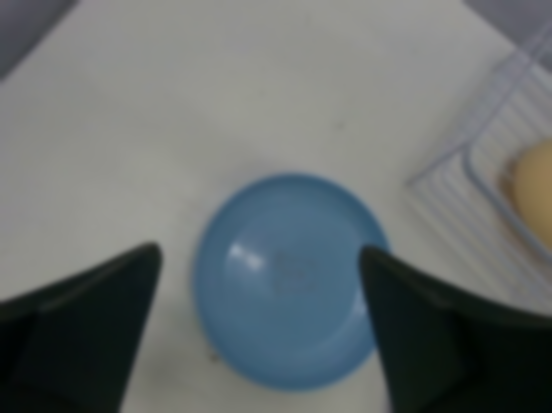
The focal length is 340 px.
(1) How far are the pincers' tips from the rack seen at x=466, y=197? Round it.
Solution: 36 centimeters.
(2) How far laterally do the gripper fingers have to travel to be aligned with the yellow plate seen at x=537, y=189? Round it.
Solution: Right 30 centimeters.
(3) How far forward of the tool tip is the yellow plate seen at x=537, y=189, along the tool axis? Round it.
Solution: 18 centimeters.
